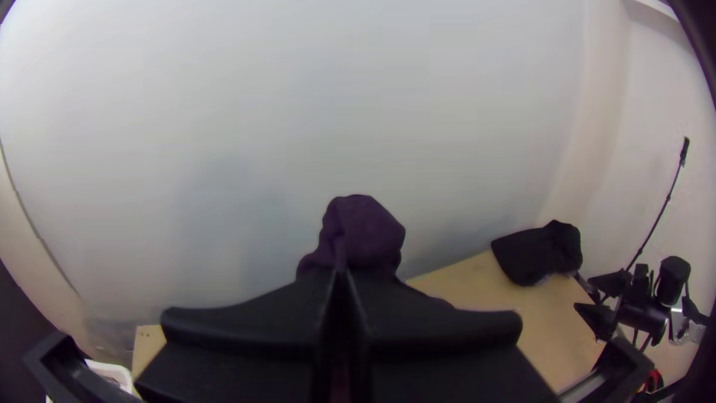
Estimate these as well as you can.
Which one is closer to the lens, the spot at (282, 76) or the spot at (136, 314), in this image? spot at (282, 76)
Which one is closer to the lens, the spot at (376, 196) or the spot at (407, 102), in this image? spot at (407, 102)
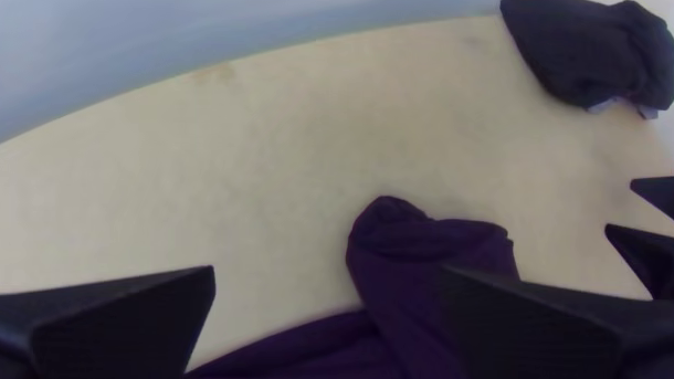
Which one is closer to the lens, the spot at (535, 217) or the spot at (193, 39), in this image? spot at (535, 217)
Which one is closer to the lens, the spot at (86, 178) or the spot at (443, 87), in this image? spot at (86, 178)
